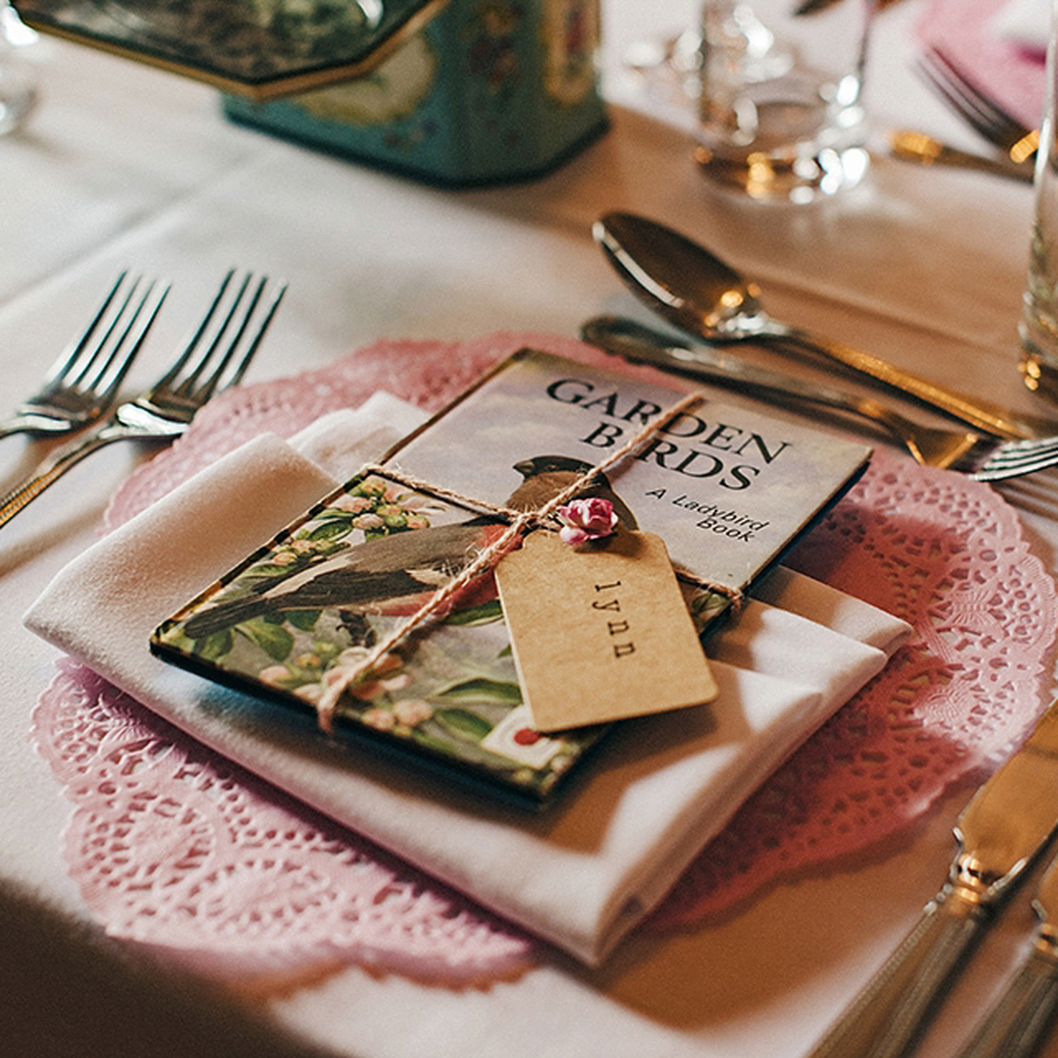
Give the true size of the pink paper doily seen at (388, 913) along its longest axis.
The actual length of the pink paper doily seen at (388, 913) is close to 9 in.
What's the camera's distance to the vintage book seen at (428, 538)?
The depth at the vintage book seen at (428, 538) is 21 in.
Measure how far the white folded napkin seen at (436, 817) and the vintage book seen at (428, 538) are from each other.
The straight-line distance between the white folded napkin seen at (436, 817) and the vintage book seen at (428, 538) is 3 in.
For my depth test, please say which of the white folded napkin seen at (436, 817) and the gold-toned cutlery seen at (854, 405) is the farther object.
Between the white folded napkin seen at (436, 817) and the gold-toned cutlery seen at (854, 405), the more distant from the lens is the gold-toned cutlery.
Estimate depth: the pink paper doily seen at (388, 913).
The pink paper doily seen at (388, 913) appears at a camera distance of 19 in.
